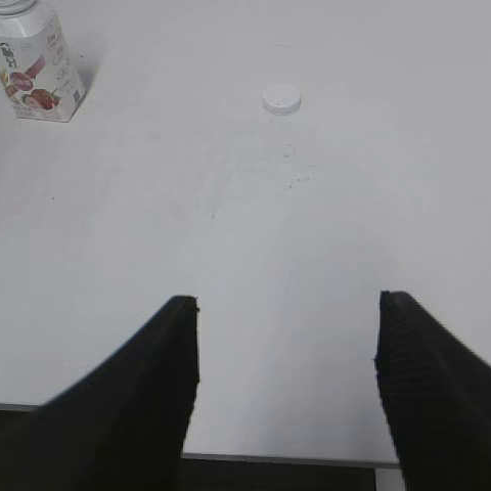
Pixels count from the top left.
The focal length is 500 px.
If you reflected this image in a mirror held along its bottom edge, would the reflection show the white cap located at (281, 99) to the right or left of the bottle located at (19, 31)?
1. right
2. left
1
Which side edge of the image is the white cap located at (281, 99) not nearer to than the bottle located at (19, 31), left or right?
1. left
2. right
1
